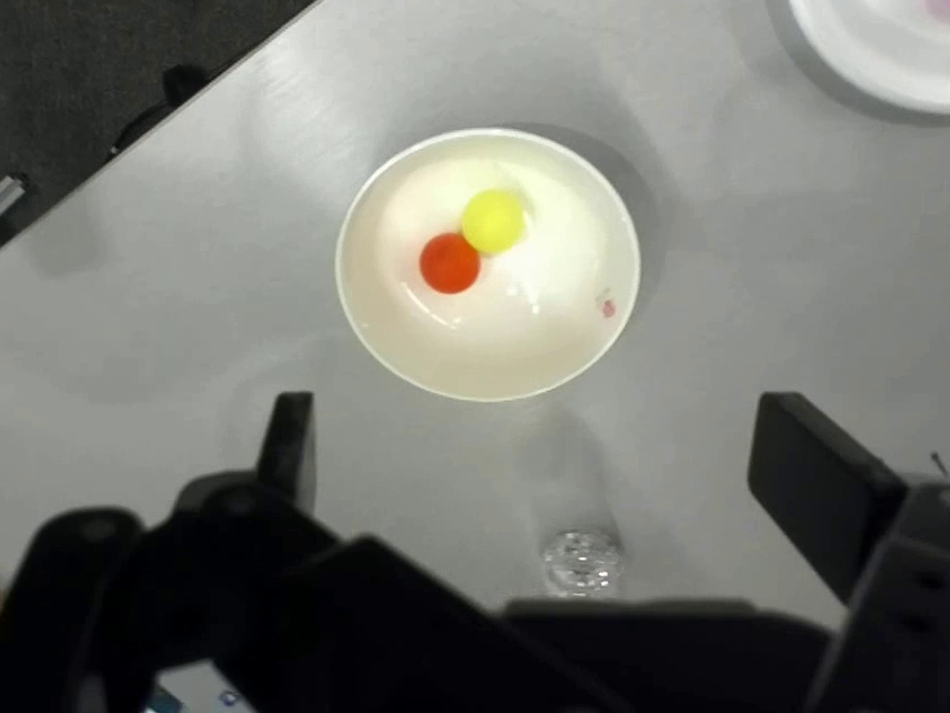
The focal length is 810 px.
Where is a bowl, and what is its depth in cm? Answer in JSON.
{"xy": [474, 367], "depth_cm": 53.3}
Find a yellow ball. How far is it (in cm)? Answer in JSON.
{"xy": [493, 221], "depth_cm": 48.7}
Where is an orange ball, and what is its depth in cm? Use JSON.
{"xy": [450, 264], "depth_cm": 51.3}
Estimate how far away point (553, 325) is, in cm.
52.1
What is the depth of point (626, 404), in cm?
59.4
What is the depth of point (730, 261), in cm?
53.2
